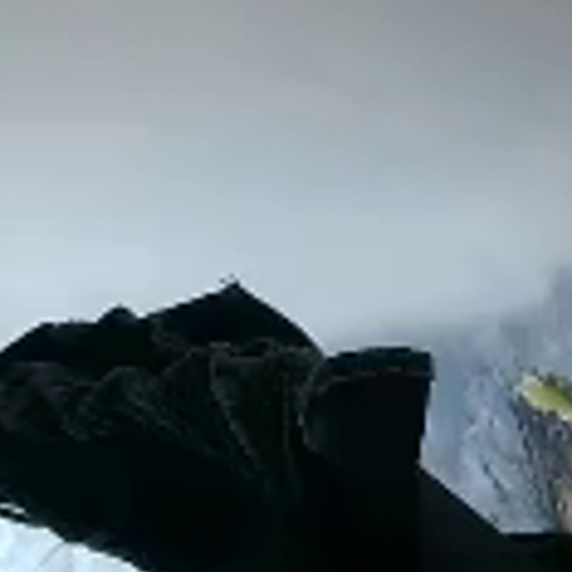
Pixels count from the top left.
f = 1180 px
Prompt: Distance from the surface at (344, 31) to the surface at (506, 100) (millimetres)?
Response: 92 millimetres.

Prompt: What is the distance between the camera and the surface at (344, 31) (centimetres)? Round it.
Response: 62 centimetres.

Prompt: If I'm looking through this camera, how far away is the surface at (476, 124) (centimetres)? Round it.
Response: 60 centimetres.

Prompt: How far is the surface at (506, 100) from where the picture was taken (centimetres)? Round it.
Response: 61 centimetres.

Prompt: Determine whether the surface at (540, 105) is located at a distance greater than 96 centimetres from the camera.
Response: No.

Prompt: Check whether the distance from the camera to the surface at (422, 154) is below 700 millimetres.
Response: Yes.

